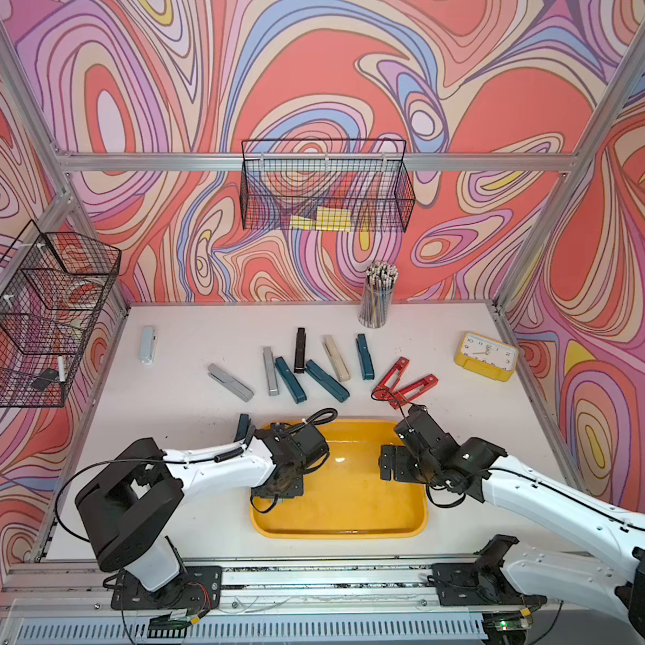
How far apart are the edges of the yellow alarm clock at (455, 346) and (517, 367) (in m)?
0.166
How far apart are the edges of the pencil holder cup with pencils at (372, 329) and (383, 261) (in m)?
0.204
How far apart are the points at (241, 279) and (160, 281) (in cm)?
24.4
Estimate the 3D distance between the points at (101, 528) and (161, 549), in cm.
14.6
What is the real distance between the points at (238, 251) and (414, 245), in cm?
50.1
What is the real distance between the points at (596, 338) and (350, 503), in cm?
65.3
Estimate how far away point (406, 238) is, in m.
1.108
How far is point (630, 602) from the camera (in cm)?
44.7
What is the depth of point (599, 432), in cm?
86.9
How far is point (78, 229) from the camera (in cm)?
102.6
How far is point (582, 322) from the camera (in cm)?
92.0
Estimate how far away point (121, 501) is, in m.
0.465
